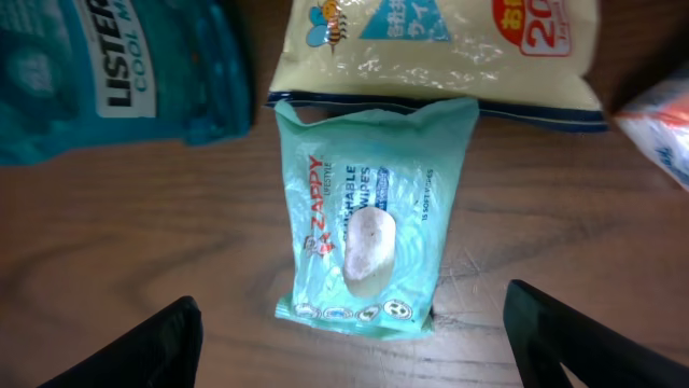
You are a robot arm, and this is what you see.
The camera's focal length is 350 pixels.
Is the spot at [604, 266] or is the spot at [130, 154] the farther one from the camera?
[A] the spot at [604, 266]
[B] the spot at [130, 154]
B
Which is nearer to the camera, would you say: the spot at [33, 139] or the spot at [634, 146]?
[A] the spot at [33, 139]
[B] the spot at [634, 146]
A
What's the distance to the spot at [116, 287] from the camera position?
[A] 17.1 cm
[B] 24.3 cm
B
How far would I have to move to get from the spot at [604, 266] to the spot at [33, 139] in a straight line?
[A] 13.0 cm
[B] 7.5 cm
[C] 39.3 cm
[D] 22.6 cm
D
